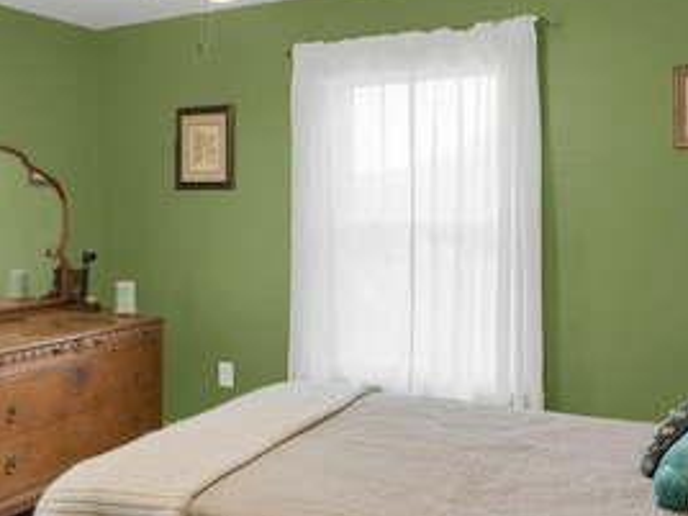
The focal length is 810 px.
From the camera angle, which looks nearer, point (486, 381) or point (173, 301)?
point (486, 381)

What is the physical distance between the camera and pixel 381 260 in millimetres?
4036

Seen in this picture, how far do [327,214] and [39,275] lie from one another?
1547 mm

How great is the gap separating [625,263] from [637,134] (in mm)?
534

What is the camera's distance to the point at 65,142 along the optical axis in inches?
174

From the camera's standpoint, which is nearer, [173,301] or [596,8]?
[596,8]

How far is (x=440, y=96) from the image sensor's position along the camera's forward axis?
3883 millimetres

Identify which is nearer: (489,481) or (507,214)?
(489,481)

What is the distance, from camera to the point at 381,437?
2559 mm

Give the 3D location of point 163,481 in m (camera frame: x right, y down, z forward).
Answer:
(-0.45, 0.55, 1.97)

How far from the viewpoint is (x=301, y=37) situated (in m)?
4.17

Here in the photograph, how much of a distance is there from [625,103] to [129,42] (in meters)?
2.60

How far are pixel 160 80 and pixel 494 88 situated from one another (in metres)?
1.84

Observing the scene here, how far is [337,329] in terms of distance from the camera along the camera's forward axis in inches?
162

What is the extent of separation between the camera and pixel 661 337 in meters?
3.70

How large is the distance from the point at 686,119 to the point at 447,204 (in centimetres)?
97

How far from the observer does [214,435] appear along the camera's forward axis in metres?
2.38

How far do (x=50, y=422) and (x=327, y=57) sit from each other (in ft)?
7.17

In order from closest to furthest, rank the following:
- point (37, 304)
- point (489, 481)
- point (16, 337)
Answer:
point (489, 481) → point (16, 337) → point (37, 304)

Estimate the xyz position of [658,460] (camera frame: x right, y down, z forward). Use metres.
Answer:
(0.75, 0.50, 2.29)

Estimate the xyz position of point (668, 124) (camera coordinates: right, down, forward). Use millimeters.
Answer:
(1264, -551, 3641)

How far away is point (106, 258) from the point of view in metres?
4.67

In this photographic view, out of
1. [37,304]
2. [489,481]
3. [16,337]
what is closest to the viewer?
[489,481]
